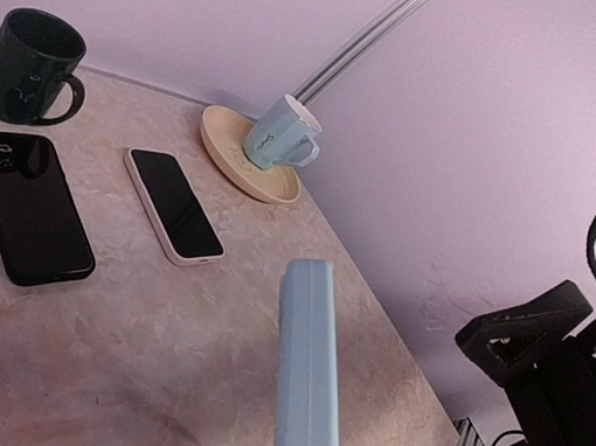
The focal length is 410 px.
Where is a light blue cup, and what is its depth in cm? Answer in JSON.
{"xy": [283, 136], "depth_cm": 60.3}
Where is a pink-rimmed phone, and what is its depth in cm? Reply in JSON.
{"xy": [177, 206], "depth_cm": 42.3}
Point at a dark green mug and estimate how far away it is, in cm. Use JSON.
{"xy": [29, 65], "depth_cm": 27.0}
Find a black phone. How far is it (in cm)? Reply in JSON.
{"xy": [33, 208], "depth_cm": 27.8}
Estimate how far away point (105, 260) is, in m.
0.324
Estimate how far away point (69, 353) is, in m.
0.251
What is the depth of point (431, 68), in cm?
70.9
